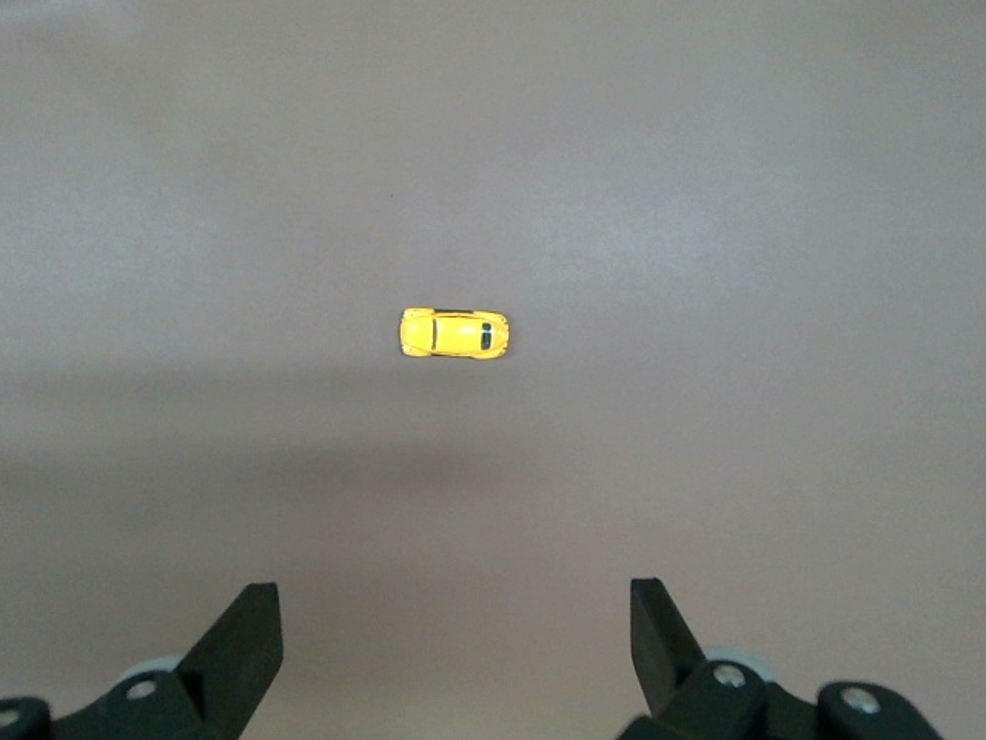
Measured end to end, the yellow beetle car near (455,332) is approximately 0.105 m.
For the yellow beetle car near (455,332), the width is 0.044 m.
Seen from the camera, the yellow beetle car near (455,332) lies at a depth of 0.563 m.
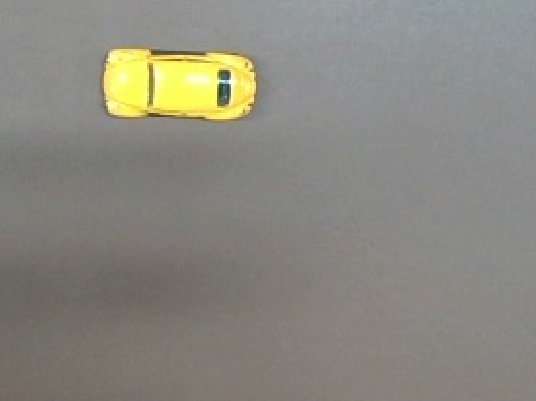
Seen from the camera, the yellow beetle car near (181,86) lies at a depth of 0.532 m.
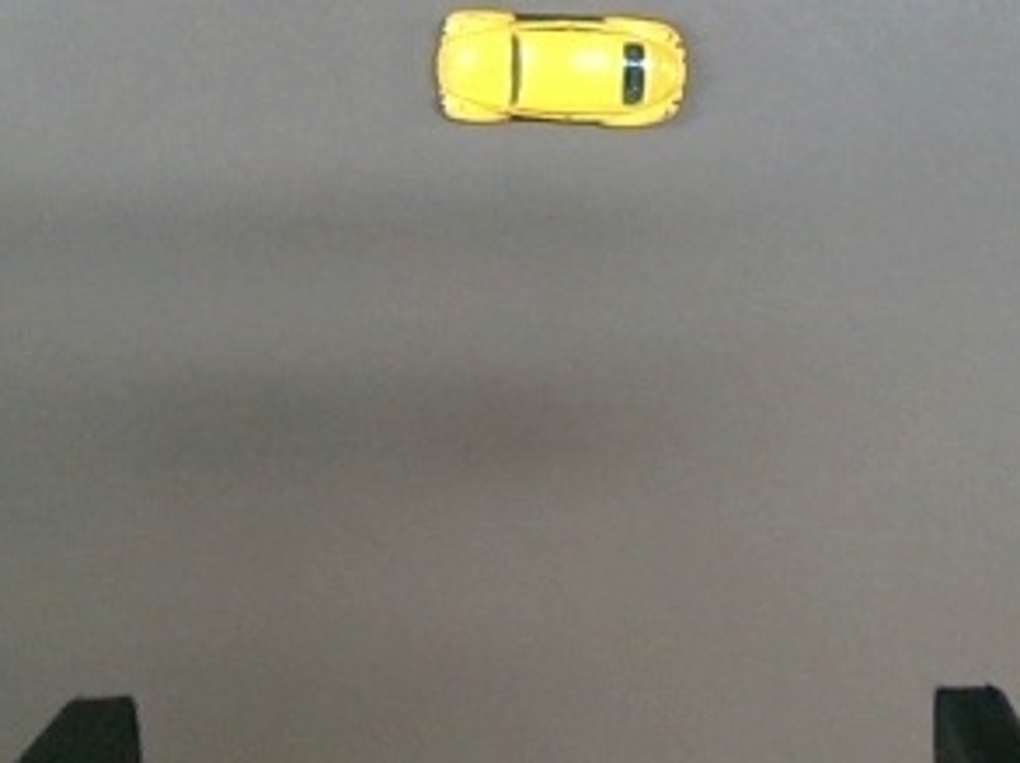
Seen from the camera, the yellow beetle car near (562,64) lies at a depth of 0.556 m.
